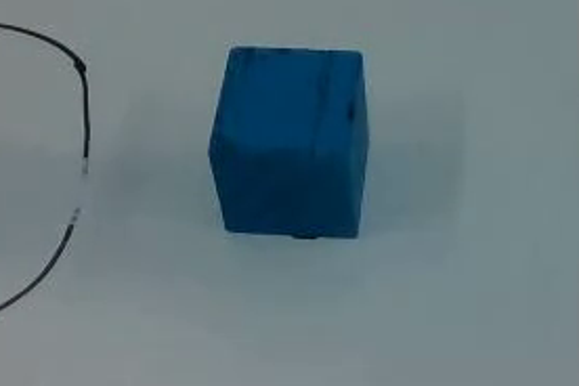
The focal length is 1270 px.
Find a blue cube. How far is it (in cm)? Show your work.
Pixel: (288, 129)
Edge pixels: (285, 234), (294, 48)
Span in the image = √((294 − 285)² + (234 − 48)²) = 186 px
True span ≈ 6.8 cm
Depth = focal length × true span ÷ span in the image = 1270 × 6.8 ÷ 186 = 46.4 cm
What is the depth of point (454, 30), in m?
0.535
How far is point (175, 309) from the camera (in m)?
0.453
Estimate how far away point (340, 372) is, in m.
0.433
